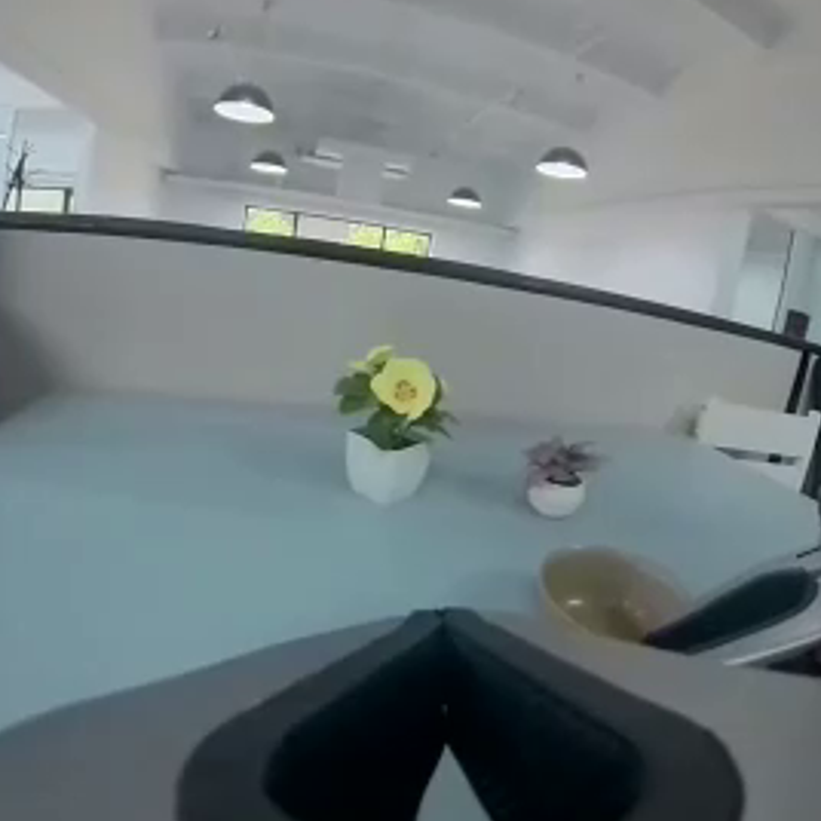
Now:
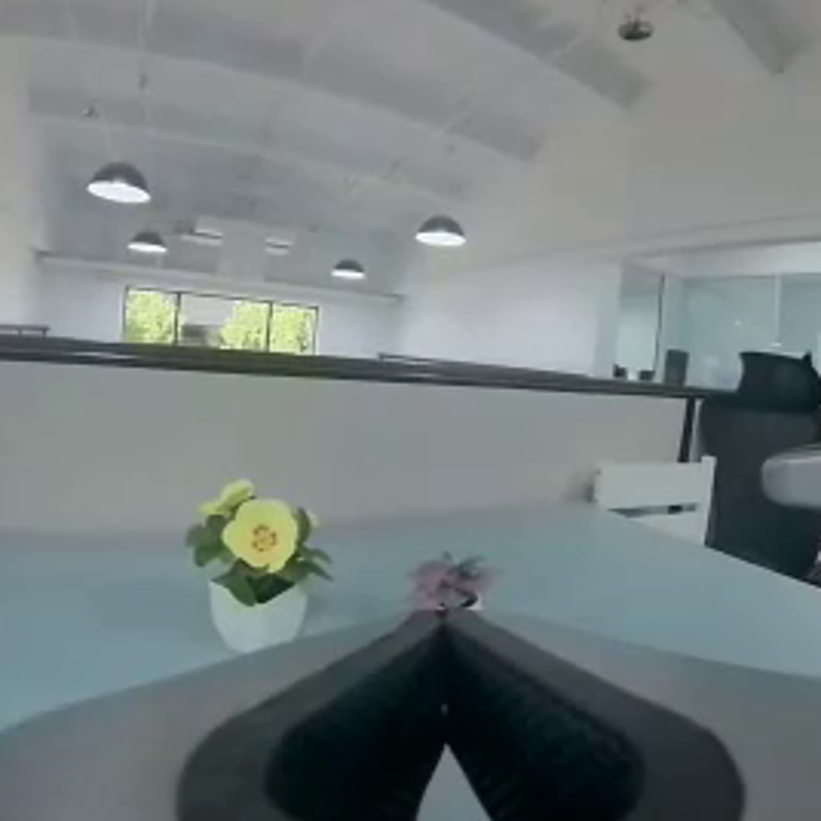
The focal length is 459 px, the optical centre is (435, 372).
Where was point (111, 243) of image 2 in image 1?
[234, 163]
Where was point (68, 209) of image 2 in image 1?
[193, 129]
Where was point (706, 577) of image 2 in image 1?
[796, 522]
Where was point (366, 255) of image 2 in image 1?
[483, 185]
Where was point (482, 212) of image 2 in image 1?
[607, 146]
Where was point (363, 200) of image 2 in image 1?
[483, 128]
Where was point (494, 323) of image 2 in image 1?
[610, 263]
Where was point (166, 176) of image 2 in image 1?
[289, 97]
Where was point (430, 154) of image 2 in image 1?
[556, 83]
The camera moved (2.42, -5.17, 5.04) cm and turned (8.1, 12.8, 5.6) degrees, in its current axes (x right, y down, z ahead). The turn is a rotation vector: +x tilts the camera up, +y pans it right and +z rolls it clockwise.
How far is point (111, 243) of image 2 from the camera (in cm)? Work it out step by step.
Match in image 1: (234, 163)
Lens distortion: too large to triangulate
Depth ~ 459.3 cm
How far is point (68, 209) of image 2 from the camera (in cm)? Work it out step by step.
Match in image 1: (193, 129)
Lens distortion: too large to triangulate
Depth ~ 428.2 cm
